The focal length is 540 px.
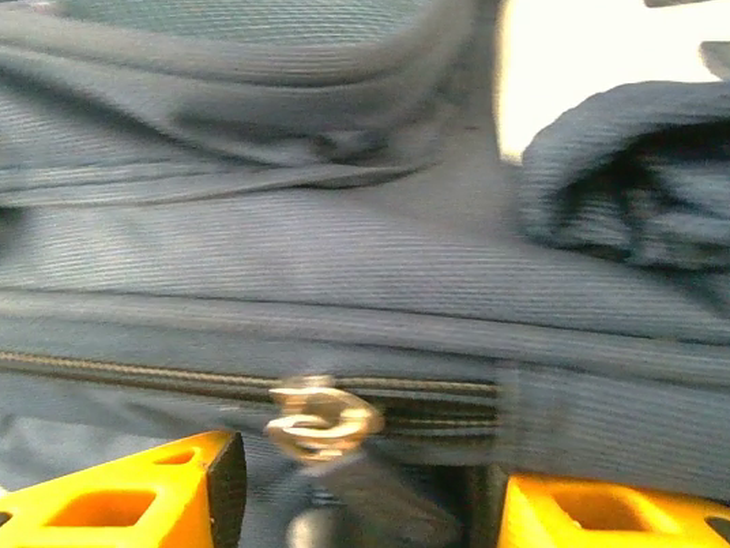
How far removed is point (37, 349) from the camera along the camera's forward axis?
0.276ft

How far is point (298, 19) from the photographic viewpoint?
8.1 centimetres

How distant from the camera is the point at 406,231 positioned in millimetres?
70

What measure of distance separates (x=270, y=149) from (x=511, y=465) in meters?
0.056

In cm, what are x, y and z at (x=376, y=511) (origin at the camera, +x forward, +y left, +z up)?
(8.4, -0.2, -3.7)

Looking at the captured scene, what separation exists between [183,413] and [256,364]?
1.9 centimetres

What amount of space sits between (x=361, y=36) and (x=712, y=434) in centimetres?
6.8

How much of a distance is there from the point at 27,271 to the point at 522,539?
0.268 ft

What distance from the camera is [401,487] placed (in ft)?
0.261

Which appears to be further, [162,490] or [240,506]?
[240,506]

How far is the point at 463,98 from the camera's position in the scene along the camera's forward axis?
9.5 cm

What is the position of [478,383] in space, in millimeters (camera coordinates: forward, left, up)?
(69, -14, -14)

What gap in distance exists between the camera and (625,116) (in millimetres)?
60

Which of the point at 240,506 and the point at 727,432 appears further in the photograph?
the point at 240,506

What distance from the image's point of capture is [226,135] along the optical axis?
0.249ft

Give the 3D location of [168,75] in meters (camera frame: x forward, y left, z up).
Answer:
(0.071, 0.027, 0.027)

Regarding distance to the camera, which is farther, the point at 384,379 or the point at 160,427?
the point at 160,427

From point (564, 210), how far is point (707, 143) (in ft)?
0.055

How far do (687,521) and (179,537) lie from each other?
60 mm

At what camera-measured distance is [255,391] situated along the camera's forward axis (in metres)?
0.077

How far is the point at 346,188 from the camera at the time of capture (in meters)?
0.080
